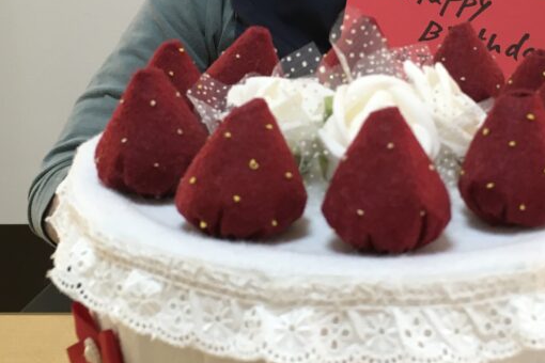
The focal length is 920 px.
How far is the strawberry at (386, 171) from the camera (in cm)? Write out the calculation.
Endpoints: (361, 125), (433, 243)
Real span ≈ 5.2 cm
Span in the image = √((433 − 361)² + (243 − 125)²) = 138 px
Distance from the camera = focal length × real span / span in the image = 920 × 5.2 / 138 = 34.7 cm
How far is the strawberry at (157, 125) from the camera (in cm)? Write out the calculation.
Endpoints: (168, 77), (105, 187)
Real span ≈ 5.6 cm
Span in the image = √((168 − 105)² + (187 − 77)²) = 127 px
Distance from the camera = focal length × real span / span in the image = 920 × 5.6 / 127 = 40.6 cm
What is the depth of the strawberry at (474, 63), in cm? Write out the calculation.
Endpoints: (449, 29), (496, 97)
Real span ≈ 5.4 cm
Span in the image = √((496 − 449)² + (97 − 29)²) = 83 px
Distance from the camera = focal length × real span / span in the image = 920 × 5.4 / 83 = 59.9 cm
